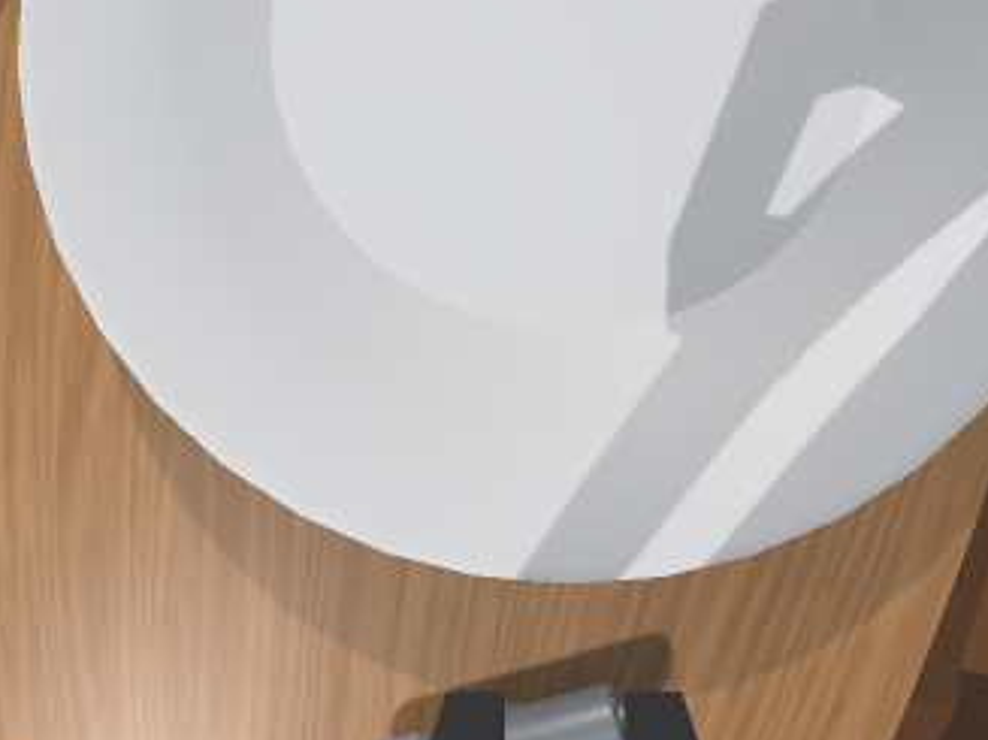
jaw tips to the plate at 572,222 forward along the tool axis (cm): 3.3
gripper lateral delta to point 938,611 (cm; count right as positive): 7.5
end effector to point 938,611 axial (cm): 3.6
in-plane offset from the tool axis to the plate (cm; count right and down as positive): 0.1, -7.3
